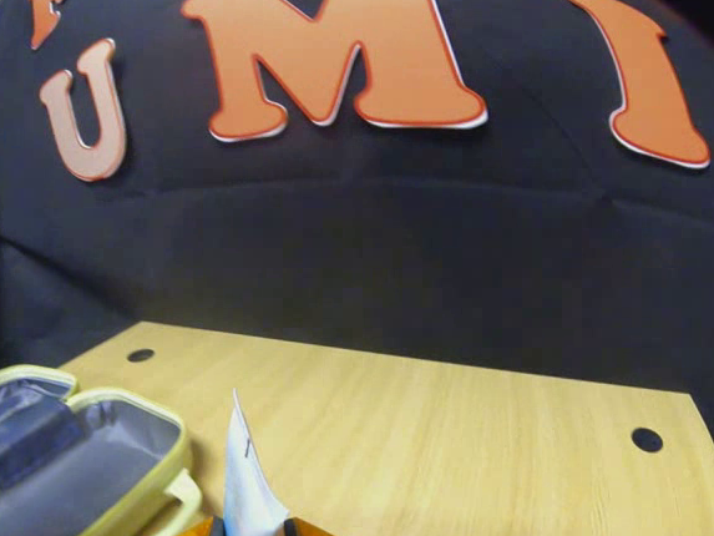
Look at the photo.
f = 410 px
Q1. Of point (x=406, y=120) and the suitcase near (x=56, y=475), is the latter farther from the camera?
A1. nope

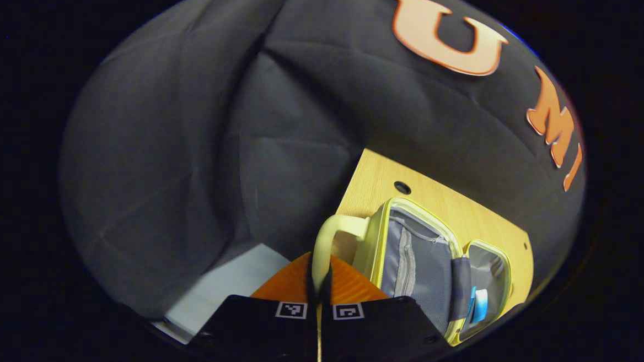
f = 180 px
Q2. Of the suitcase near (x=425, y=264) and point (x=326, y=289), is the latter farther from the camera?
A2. nope

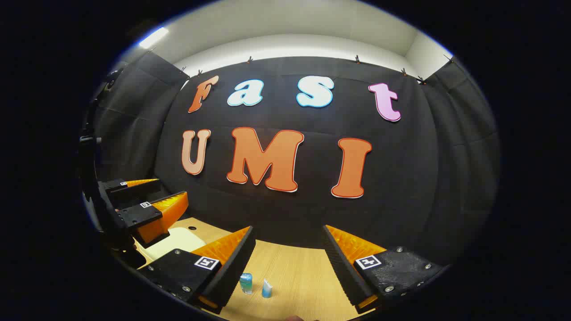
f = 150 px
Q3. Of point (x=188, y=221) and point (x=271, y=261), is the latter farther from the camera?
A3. nope

